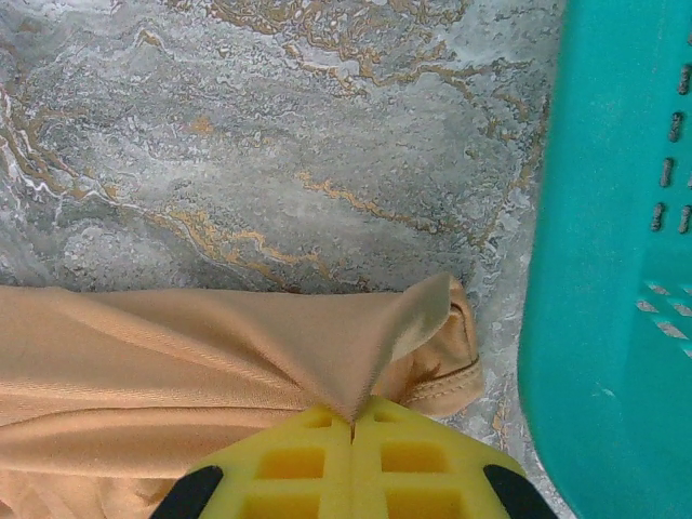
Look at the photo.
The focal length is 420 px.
Need depth of the t-shirt located at (163, 358) from the camera.
The camera is 5.6 in from the t-shirt located at (163, 358).
Give me the range from the camera to point (343, 228).
Estimated at 6.4 in.
What's the distance to point (100, 199) from the camera position?
The depth is 6.9 in.
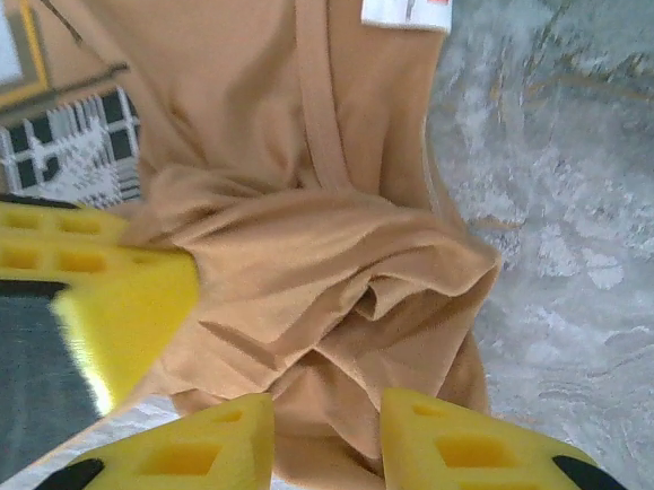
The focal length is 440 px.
Need depth of point (516, 113) from the camera.
The camera is 6.5 in from point (516, 113).
Give me the range from the camera to the bunched shirt located at (298, 245).
Estimated at 4.6 in.
What's the distance to point (636, 117) from the camera position?
The depth is 6.2 in.
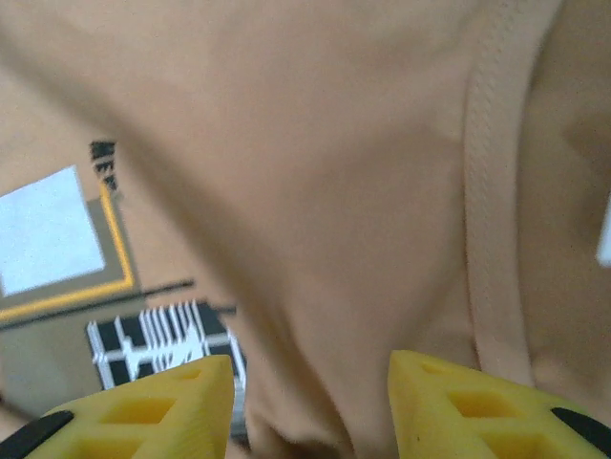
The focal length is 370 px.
Need depth of the t-shirt located at (315, 191) from the camera.
The camera is 4.7 in from the t-shirt located at (315, 191).
Give me the range from the camera to point (254, 107).
Estimated at 4.8 in.
What's the distance to point (335, 327) from the camera position?
The depth is 4.7 in.
